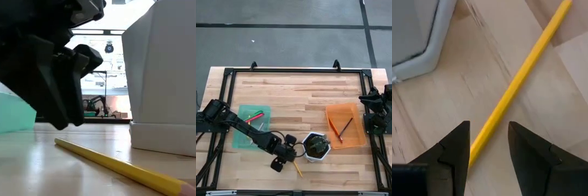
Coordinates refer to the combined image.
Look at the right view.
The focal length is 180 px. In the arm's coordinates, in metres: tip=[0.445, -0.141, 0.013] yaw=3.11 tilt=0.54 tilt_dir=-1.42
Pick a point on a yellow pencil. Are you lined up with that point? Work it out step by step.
Yellow pencil: pixel (518, 87)
Going straight down, the gripper lands at: (493, 130)
Offset right in the picture ≈ 0.020 m
Offset up in the picture ≈ 0.032 m
Picture right, in the arm's axes = (cos(yaw), sin(yaw)) = (cos(3.11), sin(3.11)) = (-1.000, 0.032)
Picture up, in the arm's axes = (-sin(yaw), cos(yaw)) = (-0.032, -1.000)
Move = offset right × picture right + offset up × picture up = 0.020 × (-1.000, 0.032) + 0.032 × (-0.032, -1.000) = (-0.021, -0.031) m
Target = tip + move = (0.445, -0.141) + (-0.021, -0.031) = (0.424, -0.172) m
Distance to move = √((-0.021)² + (-0.031)²) = 0.037 m
Lined up (within 0.02 m)? 0.037 ≥ 0.02, so no
